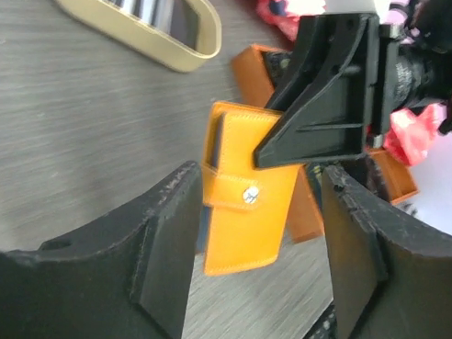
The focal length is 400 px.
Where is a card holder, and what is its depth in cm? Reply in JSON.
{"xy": [246, 193], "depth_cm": 24.9}
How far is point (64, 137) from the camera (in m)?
0.330
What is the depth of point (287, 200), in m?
0.275
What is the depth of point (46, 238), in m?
0.286
